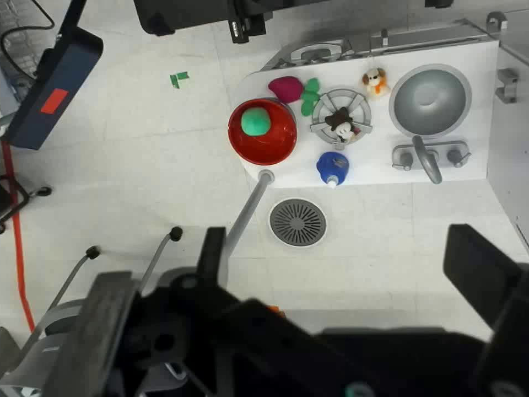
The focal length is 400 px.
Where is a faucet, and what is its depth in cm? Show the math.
Pixel: (426, 155)
Opposite edges: (417, 135), (440, 182)
Apparent span = √((440 - 417)² + (182 - 135)²) = 52 px
Physical span ≈ 10.5 cm
Distance from the camera = focal length · physical span / apparent span = 400 · 10.5 / 52 = 80.8 cm
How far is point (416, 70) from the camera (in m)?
0.852
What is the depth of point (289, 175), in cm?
104.2
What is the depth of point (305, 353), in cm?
8.3
